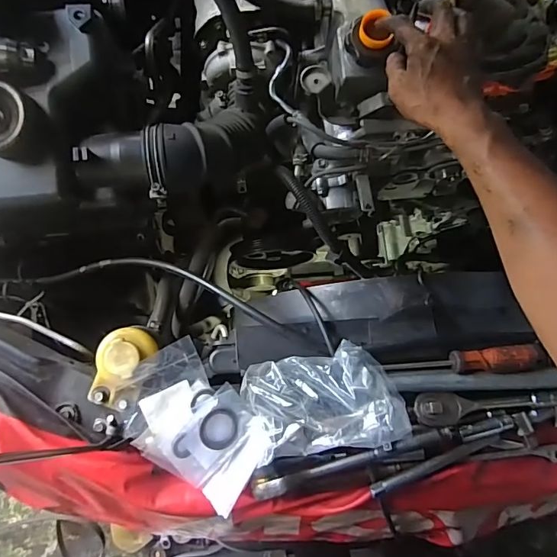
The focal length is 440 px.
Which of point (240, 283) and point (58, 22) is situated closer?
point (58, 22)

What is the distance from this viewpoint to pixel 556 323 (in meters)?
0.339

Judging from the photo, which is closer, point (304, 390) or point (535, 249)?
point (535, 249)

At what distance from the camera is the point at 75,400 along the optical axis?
1.749 feet

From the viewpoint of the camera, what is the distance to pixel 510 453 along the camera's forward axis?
22.06 inches

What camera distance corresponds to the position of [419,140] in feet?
1.771

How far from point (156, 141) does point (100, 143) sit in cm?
6.8

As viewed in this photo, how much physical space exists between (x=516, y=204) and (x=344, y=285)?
24.6cm

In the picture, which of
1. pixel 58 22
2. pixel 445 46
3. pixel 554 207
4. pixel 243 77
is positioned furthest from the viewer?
pixel 243 77

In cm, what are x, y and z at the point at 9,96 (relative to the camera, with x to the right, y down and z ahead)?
(-28.8, -19.5, 45.8)

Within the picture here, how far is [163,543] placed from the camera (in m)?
1.417

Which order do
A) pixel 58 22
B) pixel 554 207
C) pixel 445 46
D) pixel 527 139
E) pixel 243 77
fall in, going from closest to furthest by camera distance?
pixel 554 207
pixel 445 46
pixel 58 22
pixel 243 77
pixel 527 139

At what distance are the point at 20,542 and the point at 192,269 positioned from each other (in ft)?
4.398

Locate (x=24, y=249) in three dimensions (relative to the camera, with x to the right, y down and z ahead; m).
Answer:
(-0.370, -0.042, 0.631)

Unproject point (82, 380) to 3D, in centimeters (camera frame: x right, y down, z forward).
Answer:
(-24.1, 12.5, 53.8)

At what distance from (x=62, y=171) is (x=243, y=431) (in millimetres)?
375

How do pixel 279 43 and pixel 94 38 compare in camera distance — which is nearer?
pixel 94 38

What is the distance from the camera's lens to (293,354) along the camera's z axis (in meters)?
0.528

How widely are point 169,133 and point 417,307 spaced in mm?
369

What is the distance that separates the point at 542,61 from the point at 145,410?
611 millimetres

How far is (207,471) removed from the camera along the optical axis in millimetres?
526

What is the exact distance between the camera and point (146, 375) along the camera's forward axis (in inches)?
20.25

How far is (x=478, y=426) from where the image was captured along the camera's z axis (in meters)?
0.547
